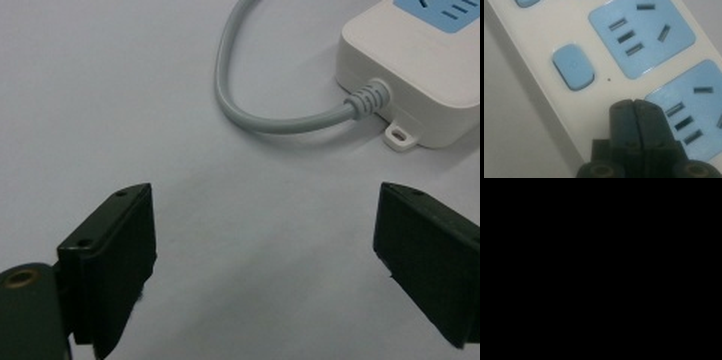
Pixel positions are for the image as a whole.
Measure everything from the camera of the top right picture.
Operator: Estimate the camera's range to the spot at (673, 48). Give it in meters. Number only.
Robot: 0.119
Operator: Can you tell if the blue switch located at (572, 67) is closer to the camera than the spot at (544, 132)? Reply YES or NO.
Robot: YES.
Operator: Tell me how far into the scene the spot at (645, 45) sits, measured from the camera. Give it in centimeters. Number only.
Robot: 11.9
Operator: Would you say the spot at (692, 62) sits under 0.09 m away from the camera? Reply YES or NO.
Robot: NO.
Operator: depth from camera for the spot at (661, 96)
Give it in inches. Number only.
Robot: 4.5
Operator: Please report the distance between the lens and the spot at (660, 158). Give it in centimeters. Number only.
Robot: 7.5
